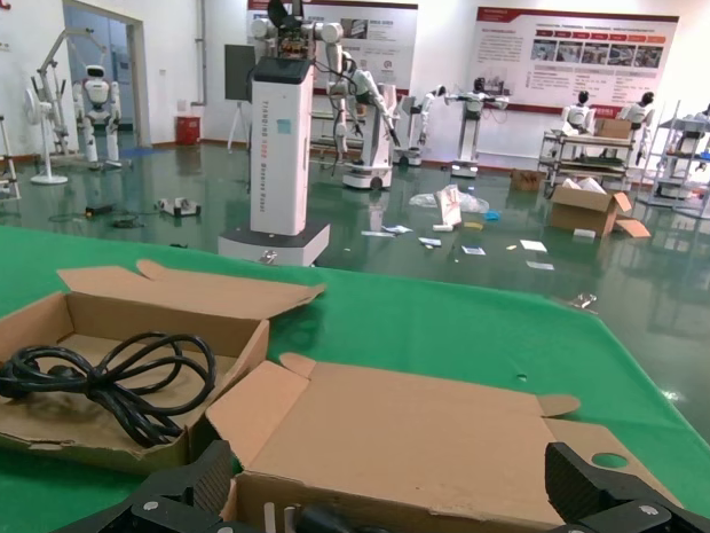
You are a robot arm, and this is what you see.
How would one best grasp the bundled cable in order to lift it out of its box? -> By the tied middle of the bundle.
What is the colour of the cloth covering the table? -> The cloth covering the table is green.
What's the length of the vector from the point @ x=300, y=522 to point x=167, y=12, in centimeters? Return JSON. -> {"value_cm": 770}
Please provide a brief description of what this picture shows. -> The picture shows open cardboard boxes, one holding a coiled cable, on a covered table in front of a gripper, with several robots and scattered items in a large room beyond.
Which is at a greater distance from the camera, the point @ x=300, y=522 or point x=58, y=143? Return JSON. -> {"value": "point x=58, y=143"}
